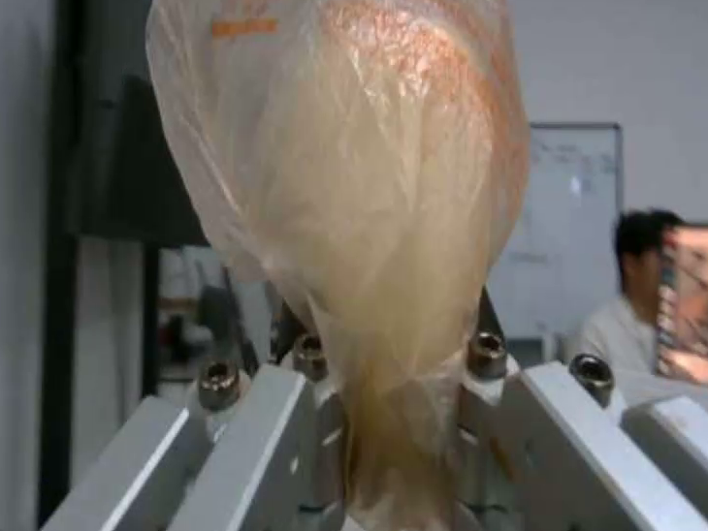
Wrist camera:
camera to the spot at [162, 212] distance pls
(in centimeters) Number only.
103.7
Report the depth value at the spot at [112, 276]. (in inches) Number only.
45.7
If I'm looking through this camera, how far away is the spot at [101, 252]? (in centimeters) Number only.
108.7
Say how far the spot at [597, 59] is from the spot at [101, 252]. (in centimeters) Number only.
287.4
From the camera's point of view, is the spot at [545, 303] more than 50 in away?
Yes.
